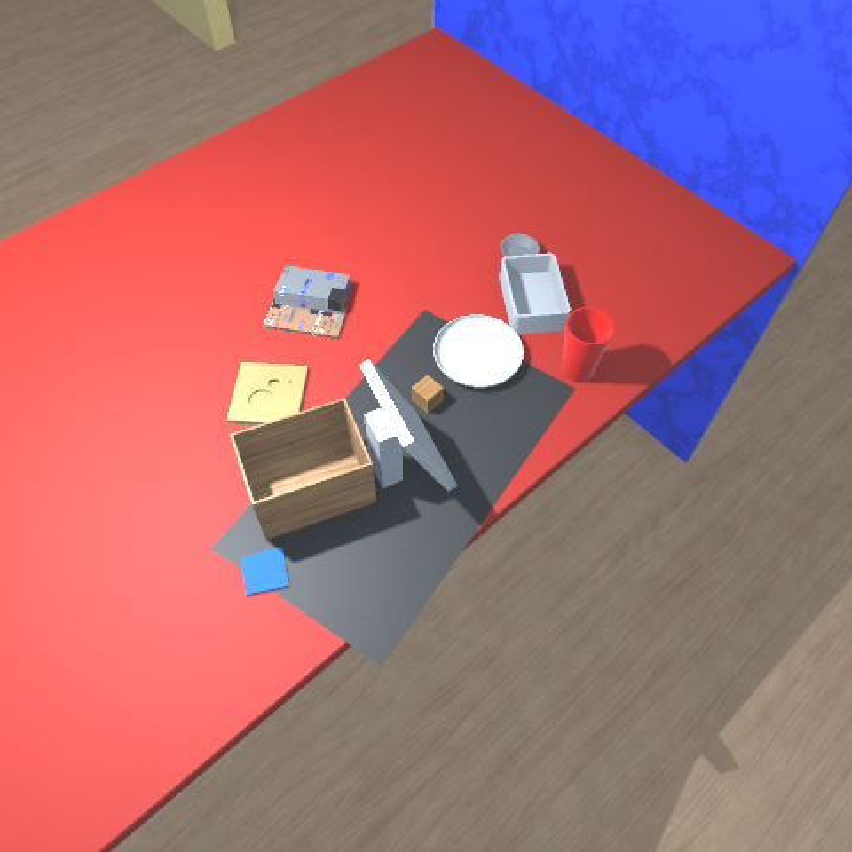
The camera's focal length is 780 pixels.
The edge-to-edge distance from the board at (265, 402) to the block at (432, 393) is 18 cm.
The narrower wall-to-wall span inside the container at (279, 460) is 11 cm.
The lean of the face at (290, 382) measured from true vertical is 90°.
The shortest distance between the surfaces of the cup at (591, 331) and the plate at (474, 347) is 7 cm.
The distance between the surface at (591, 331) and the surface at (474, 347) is 20 cm.
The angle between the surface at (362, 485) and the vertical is 0°.
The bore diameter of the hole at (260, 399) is 4 cm.
